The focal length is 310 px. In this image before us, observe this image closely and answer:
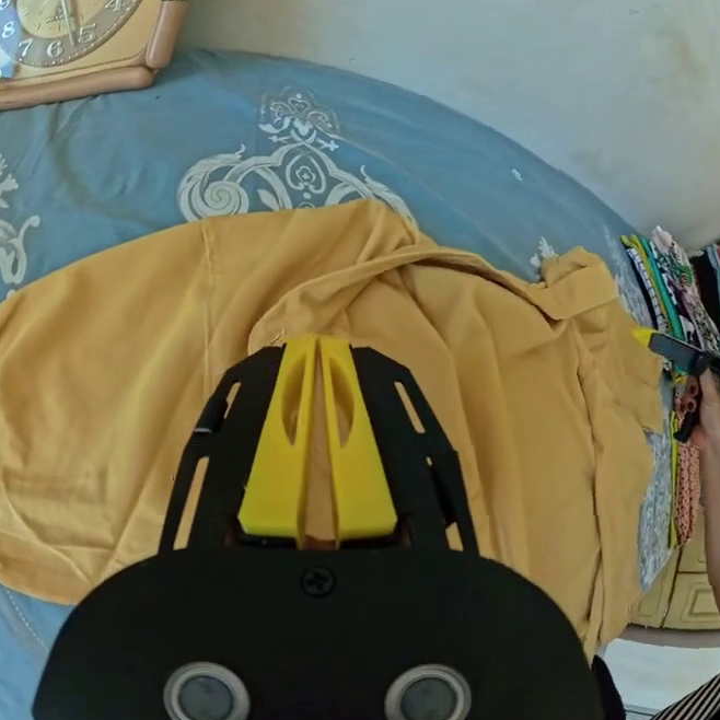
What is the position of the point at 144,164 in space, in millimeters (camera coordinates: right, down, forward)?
(-219, -207, 230)

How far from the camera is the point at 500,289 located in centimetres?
32.0

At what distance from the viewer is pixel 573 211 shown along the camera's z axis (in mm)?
575

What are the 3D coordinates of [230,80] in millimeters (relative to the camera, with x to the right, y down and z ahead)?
(-169, -400, 301)

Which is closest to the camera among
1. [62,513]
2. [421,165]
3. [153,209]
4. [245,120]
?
[62,513]

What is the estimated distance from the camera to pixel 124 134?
0.226 m

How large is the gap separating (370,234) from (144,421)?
260 millimetres

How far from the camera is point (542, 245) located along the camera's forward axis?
456 mm

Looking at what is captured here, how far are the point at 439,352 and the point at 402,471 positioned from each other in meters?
0.213

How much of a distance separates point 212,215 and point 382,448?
0.273 meters

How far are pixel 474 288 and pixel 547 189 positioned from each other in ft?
1.560

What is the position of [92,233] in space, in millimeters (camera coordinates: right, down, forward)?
(-241, -117, 197)

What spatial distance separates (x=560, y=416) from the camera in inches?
13.80

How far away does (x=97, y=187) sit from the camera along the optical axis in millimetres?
205

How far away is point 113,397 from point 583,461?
21.11 inches

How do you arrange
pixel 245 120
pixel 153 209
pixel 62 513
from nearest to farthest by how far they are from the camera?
1. pixel 62 513
2. pixel 153 209
3. pixel 245 120

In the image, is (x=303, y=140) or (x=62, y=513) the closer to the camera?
(x=62, y=513)

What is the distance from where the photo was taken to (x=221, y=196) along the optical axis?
0.257 metres

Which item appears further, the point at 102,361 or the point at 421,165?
the point at 421,165

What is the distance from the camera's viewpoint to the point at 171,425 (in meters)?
0.188

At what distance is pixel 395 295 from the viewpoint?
0.281 metres

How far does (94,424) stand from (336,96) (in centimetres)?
51.8

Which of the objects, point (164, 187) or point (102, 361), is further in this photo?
point (164, 187)
